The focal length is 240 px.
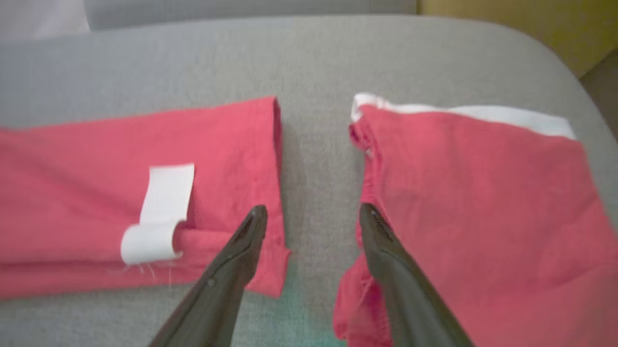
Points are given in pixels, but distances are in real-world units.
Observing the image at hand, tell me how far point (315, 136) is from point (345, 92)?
0.189ft

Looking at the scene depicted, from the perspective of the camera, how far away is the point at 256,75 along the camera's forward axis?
229 millimetres

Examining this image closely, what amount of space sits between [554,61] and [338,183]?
0.990 feet

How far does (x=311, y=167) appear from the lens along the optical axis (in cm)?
17.6

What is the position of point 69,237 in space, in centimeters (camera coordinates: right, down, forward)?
(-13.2, 2.5, 12.6)

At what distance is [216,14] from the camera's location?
0.355m

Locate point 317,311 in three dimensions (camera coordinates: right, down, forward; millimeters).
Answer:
(5, 69, 137)

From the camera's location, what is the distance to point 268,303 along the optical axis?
0.139 metres

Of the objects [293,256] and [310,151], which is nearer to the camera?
[293,256]

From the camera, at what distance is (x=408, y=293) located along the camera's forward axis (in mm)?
67

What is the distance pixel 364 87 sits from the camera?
0.215 meters

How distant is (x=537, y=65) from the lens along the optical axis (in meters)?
0.243

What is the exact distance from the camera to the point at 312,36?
25.5 centimetres

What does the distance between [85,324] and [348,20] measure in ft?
1.162

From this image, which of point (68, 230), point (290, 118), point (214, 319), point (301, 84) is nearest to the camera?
point (214, 319)

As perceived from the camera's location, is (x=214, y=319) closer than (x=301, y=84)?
Yes

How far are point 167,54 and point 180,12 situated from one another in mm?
173

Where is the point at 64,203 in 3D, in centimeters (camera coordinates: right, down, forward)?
(-15.7, 0.7, 14.6)

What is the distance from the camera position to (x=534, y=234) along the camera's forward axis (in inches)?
5.68

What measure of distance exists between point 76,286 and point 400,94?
272 millimetres

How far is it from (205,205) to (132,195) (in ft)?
0.161

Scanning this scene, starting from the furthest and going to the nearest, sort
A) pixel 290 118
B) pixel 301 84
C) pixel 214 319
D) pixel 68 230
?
pixel 301 84, pixel 290 118, pixel 68 230, pixel 214 319

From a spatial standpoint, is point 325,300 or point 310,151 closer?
point 325,300
